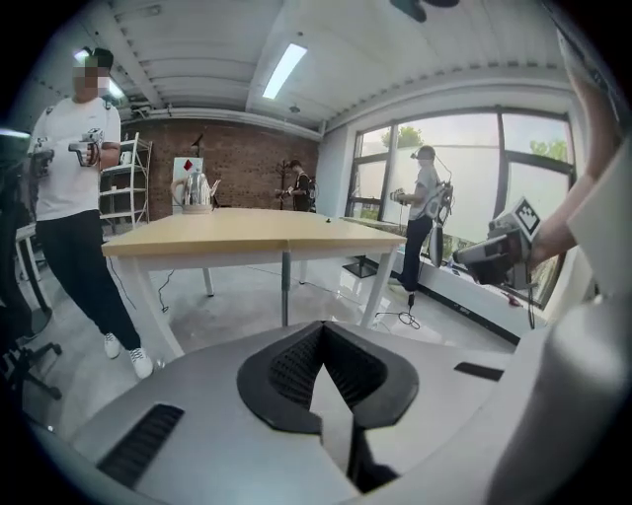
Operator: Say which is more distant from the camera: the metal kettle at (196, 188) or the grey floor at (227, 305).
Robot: the grey floor
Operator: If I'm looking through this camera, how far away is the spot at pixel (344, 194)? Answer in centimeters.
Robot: approx. 285.0 centimeters
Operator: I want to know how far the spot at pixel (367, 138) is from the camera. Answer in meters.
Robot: approx. 2.365 meters
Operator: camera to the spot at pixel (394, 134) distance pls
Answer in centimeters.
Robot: approx. 183.6 centimeters
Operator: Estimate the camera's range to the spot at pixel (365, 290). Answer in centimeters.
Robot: approx. 150.0 centimeters
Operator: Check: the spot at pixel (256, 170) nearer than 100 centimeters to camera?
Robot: no
